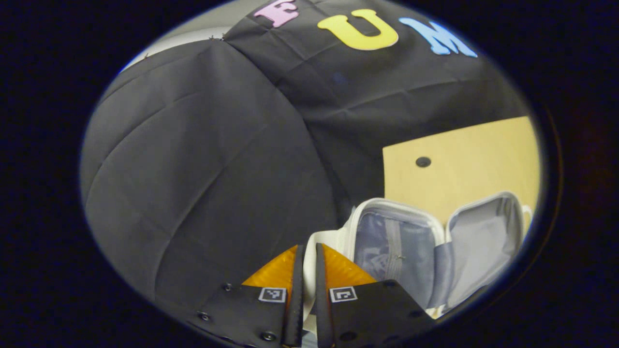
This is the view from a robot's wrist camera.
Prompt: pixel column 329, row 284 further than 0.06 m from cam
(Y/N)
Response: Y

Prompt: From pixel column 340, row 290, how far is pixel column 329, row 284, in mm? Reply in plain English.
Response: From pixel column 340, row 290 to pixel column 329, row 284 it is 13 mm.

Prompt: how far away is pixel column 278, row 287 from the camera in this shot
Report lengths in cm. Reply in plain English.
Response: Along the camera's viewing axis, pixel column 278, row 287 is 7.5 cm out.

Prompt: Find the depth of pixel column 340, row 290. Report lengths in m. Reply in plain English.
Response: Pixel column 340, row 290 has a depth from the camera of 0.068 m.

